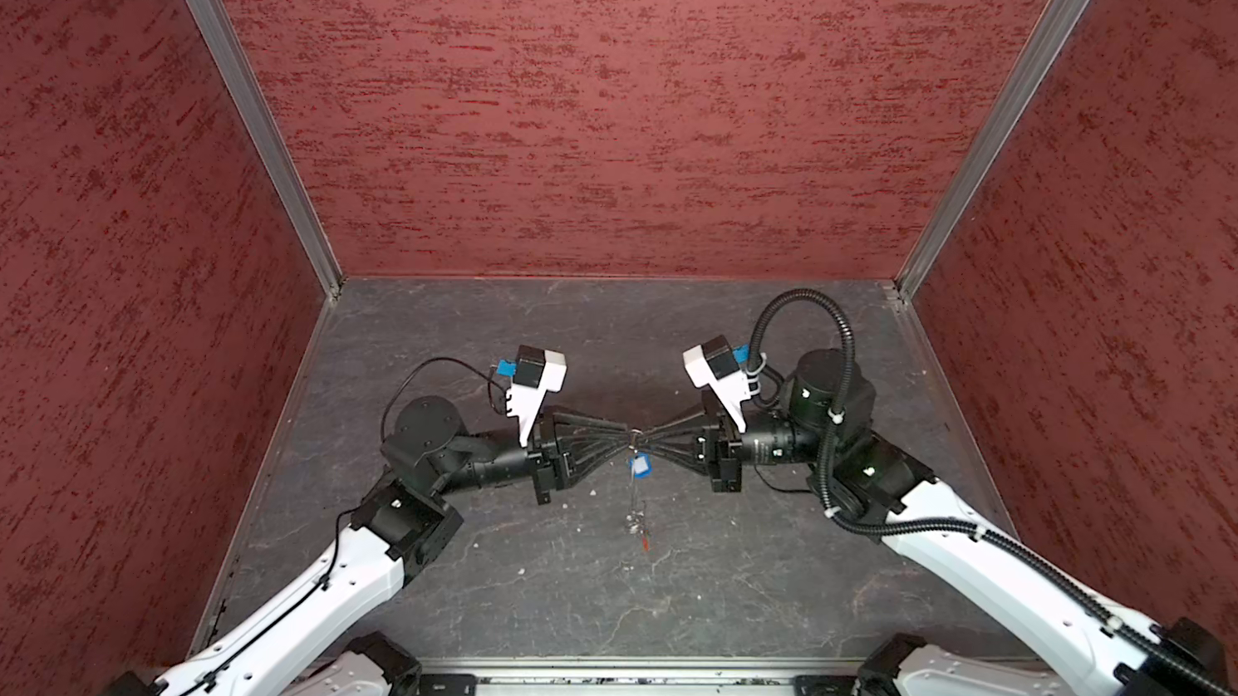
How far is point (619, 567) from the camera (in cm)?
87.1
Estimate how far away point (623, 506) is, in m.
0.929
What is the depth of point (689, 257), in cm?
123.2
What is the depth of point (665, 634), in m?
0.820
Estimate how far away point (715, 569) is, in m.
0.875
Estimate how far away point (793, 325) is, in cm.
118.8
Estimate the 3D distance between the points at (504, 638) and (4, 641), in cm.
51.4
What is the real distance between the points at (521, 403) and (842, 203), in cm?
82.8
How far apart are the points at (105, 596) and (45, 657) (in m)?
0.081
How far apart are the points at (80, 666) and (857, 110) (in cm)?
126.9
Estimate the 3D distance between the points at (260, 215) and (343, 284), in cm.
25.6
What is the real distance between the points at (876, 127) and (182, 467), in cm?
117.5
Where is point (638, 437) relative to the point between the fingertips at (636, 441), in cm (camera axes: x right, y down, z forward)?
0.1, -0.5, -0.6
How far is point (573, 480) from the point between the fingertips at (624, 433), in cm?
7.1
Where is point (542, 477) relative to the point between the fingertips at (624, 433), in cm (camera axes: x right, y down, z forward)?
-8.1, 3.5, -5.1
